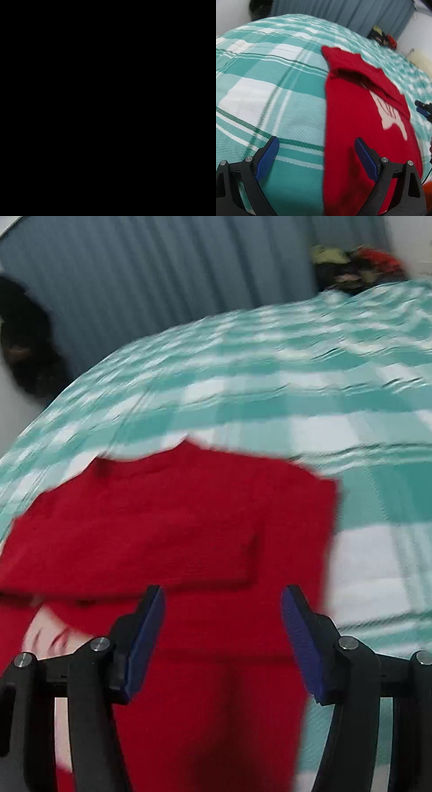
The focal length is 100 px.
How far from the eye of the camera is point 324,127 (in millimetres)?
128

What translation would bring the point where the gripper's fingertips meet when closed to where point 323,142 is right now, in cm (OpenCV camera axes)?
(0.9, 0.3, -1.3)

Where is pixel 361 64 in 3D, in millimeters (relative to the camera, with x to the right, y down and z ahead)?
(140, -160, 333)

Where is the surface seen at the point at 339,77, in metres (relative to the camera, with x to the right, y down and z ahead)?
(0.034, -0.066, 0.213)

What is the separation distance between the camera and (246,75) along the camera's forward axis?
13.7 centimetres

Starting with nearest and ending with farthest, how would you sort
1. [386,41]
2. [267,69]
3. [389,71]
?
[267,69] → [389,71] → [386,41]

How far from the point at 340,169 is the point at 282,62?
21.5 cm

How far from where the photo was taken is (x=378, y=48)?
1.089 meters

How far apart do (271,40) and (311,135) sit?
316 millimetres

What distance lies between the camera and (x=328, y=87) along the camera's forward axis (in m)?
0.175

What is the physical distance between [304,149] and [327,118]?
0.166 feet

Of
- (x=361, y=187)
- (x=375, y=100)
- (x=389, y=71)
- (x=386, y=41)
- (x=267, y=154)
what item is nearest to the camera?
(x=267, y=154)

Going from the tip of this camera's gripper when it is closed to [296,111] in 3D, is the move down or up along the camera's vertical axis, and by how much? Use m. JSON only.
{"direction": "up", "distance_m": 0.033}

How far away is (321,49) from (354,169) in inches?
12.53

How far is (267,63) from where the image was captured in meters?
0.173

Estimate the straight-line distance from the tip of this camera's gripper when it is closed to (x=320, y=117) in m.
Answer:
0.026

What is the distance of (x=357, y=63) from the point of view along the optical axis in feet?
1.028

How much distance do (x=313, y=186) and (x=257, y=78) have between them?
175 millimetres

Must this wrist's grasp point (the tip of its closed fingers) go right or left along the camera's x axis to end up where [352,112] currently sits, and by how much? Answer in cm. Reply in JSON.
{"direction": "right", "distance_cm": 5.5}

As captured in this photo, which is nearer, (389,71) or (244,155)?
(244,155)

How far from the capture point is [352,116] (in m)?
0.155

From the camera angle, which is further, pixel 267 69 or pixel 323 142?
pixel 267 69

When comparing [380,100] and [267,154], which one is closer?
[267,154]

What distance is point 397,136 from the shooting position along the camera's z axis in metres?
0.174

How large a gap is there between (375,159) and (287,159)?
84mm

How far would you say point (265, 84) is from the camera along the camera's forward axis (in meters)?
0.138

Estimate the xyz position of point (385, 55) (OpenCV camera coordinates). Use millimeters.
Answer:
(698, -591, 899)
